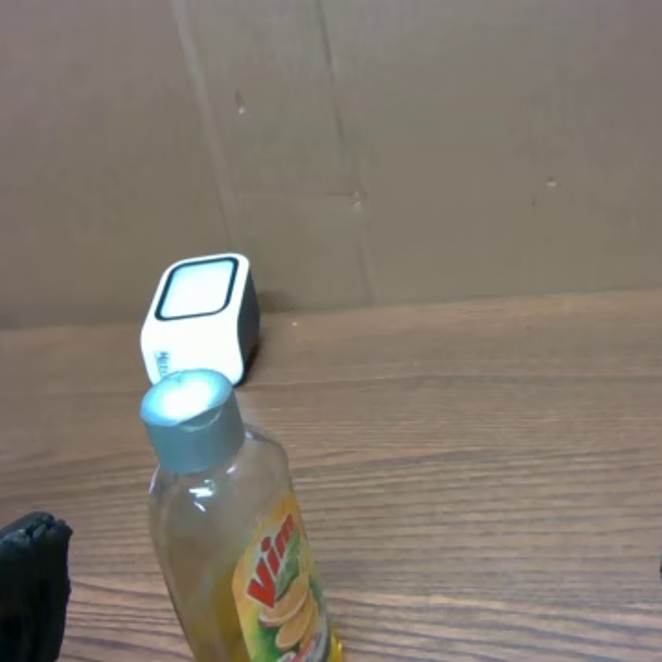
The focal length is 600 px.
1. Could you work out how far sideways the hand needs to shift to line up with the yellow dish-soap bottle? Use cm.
5.5 centimetres left
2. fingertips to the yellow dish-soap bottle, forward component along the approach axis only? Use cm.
9.3 centimetres
